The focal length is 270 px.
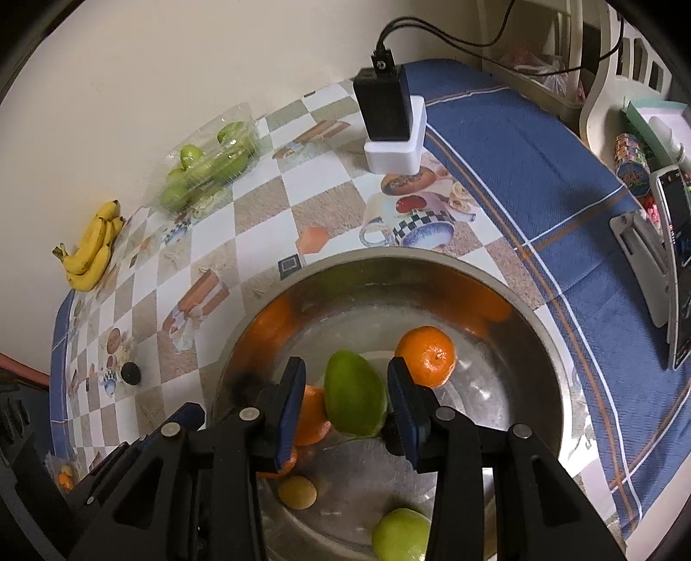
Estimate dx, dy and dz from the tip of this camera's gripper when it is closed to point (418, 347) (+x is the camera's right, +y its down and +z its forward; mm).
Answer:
(39, -9, 10)

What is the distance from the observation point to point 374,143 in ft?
0.695

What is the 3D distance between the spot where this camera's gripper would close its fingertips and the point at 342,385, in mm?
17

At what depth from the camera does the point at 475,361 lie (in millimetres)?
151

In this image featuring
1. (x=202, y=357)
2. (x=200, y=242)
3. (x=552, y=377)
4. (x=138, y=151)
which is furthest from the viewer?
(x=138, y=151)

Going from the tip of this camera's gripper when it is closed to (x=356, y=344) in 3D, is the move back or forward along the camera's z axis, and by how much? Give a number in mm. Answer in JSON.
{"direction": "forward", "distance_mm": 50}

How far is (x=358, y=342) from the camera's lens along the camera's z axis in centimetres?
18.0

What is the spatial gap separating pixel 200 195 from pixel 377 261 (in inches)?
11.39

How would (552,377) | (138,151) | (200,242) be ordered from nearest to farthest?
(552,377) < (200,242) < (138,151)

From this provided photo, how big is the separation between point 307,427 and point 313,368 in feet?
0.159

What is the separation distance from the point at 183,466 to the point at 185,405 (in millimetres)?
112

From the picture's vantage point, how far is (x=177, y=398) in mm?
210

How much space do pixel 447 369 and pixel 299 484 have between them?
12.0 cm

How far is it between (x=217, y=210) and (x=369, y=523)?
349 mm

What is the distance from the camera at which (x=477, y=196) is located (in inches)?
7.66

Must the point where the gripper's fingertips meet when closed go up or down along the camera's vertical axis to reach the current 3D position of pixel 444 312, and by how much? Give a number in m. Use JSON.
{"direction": "up", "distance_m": 0.026}

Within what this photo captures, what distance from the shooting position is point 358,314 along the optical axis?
0.605 feet

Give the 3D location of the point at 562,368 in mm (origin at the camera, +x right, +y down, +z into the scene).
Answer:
(121, 40, 106)

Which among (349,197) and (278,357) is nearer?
(278,357)

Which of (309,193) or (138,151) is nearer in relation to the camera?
(309,193)

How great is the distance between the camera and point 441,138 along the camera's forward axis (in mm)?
230

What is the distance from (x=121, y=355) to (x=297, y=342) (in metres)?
0.286

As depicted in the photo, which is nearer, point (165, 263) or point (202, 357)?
point (202, 357)

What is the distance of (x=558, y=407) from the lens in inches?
3.99

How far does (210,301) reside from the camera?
0.236 m

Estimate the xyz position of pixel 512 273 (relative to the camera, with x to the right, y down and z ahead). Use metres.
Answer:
(0.122, -0.017, 0.164)

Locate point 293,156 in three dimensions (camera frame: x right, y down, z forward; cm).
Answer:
(-6.2, -16.9, 28.2)
